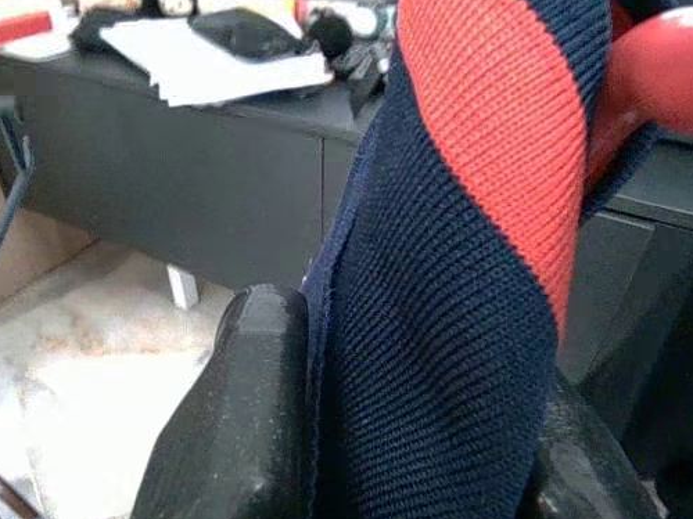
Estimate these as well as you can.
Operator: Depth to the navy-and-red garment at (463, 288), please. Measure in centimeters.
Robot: 6 centimeters
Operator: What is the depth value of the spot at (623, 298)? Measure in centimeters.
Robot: 60 centimeters
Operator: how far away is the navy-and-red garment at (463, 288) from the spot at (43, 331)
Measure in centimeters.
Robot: 129 centimeters
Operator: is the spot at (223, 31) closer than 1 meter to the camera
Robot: yes
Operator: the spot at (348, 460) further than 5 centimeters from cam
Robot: yes
